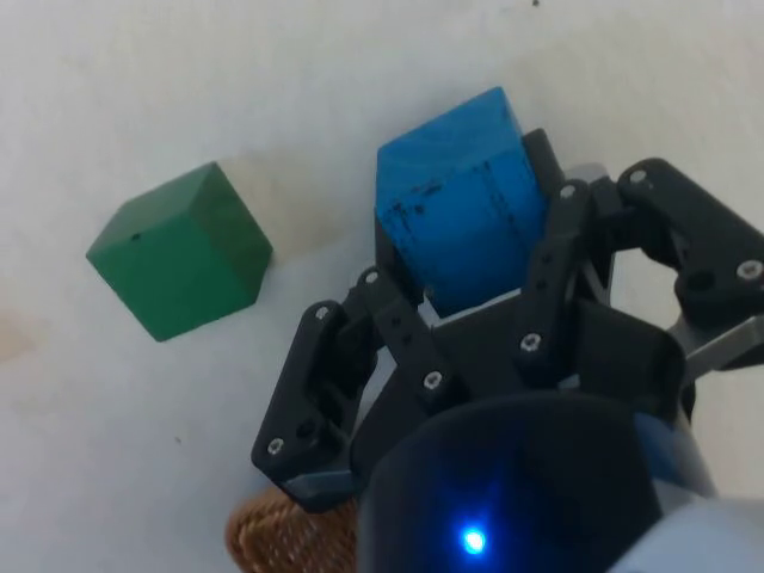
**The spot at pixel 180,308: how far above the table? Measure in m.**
It's 0.050 m up.

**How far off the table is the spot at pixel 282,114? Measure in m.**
Its height is 0.000 m.

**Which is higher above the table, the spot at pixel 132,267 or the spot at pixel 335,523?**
It's the spot at pixel 132,267.

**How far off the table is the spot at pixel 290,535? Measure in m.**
Its height is 0.036 m.

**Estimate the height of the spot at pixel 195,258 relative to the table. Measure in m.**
Its height is 0.050 m.

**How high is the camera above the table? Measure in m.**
The camera is at 0.301 m.

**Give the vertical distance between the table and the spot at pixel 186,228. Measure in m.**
It's 0.051 m up.

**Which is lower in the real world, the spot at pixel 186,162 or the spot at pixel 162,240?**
It's the spot at pixel 186,162.

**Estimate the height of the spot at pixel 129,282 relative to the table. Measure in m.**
Its height is 0.050 m.

